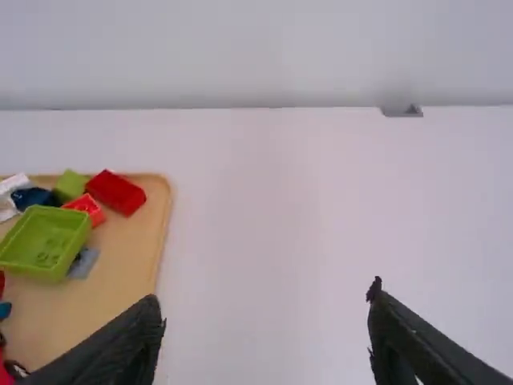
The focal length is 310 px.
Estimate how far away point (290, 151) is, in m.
0.445
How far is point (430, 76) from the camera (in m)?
0.519
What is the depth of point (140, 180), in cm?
39.3
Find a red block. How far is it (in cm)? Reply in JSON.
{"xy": [111, 188], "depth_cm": 35.7}
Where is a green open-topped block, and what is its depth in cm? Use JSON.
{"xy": [42, 245], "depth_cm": 29.4}
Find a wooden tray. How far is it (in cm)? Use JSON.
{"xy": [52, 317], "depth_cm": 28.1}
